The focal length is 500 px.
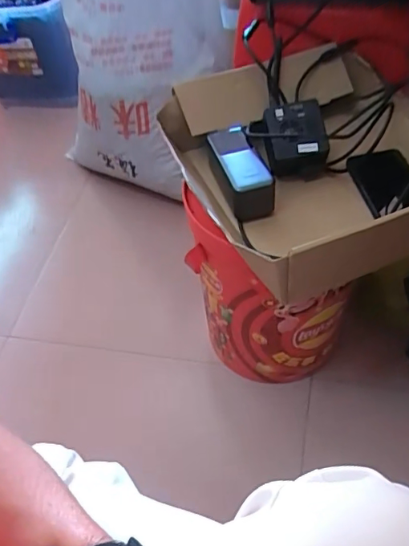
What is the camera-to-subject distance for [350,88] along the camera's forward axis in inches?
30.59

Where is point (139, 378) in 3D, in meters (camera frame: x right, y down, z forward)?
(-0.121, 0.199, 0.937)

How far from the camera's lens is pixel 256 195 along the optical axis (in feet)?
2.06

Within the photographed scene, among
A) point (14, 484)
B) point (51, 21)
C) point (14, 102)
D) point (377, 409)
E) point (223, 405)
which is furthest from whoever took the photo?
point (14, 102)

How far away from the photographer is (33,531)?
258mm

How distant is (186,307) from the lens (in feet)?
4.41

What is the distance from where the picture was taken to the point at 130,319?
4.851 feet

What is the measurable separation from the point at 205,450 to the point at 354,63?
71.6cm

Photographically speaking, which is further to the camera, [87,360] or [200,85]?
[87,360]

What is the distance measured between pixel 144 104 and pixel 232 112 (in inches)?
10.21

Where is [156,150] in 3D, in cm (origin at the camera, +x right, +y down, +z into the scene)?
(-9.5, -24.5, 105.4)

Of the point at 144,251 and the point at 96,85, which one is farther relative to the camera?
the point at 144,251

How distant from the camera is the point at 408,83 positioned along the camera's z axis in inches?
28.97

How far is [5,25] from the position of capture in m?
1.18

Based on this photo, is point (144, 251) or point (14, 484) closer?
point (14, 484)

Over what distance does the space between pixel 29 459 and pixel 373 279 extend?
679 mm

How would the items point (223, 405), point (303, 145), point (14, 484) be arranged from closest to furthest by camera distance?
point (14, 484) → point (303, 145) → point (223, 405)

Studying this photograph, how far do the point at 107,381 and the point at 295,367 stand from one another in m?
0.36

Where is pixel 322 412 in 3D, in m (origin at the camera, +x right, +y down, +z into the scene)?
(0.210, 0.248, 0.867)

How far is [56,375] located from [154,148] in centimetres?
48.9

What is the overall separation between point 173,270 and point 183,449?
0.50 meters

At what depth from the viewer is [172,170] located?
107.6 centimetres

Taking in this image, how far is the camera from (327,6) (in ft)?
2.49
